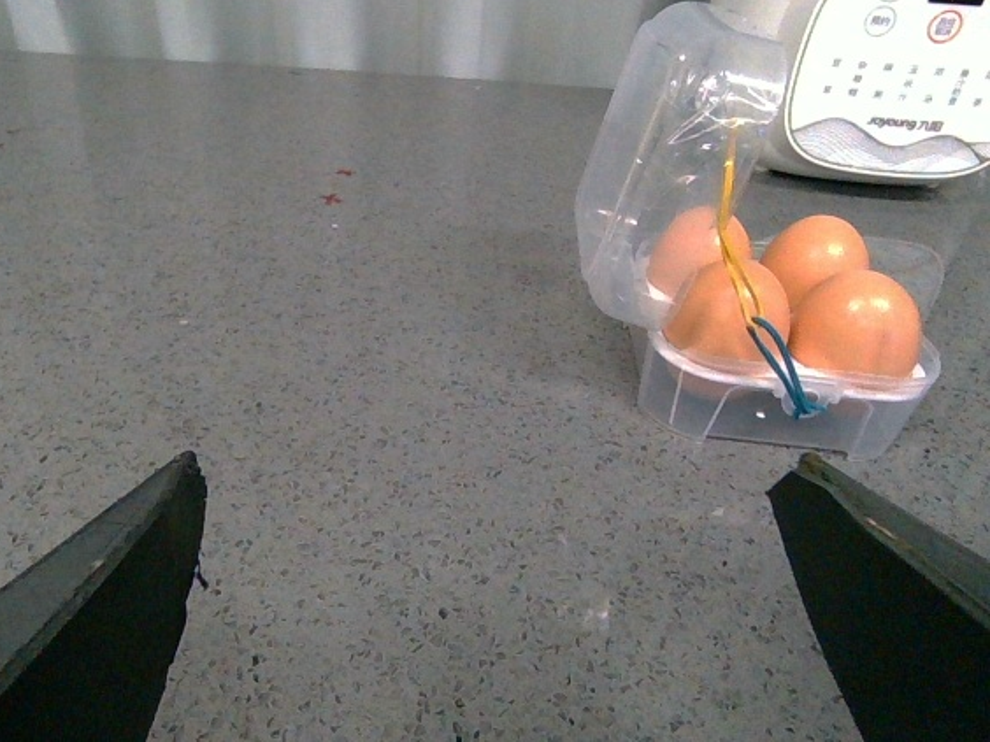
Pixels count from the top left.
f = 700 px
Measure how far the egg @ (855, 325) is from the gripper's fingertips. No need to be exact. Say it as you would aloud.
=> Nineteen centimetres.
